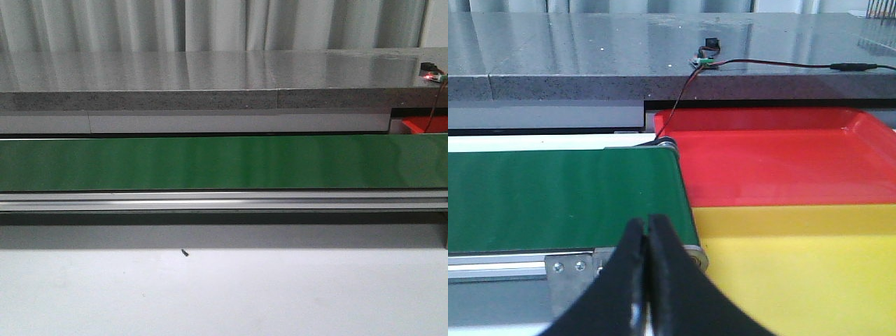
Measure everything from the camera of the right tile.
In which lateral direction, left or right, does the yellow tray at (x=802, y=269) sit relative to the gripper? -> Right.
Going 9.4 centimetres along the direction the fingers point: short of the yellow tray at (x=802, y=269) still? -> Yes.
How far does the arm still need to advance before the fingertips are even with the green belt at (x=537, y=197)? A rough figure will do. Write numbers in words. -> Nineteen centimetres.
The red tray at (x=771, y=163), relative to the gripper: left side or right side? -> Right.
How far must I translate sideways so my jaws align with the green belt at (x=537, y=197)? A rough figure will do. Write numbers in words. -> Left by nine centimetres.
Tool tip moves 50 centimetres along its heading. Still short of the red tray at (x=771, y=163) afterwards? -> No.
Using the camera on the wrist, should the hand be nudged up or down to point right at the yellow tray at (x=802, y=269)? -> Down.
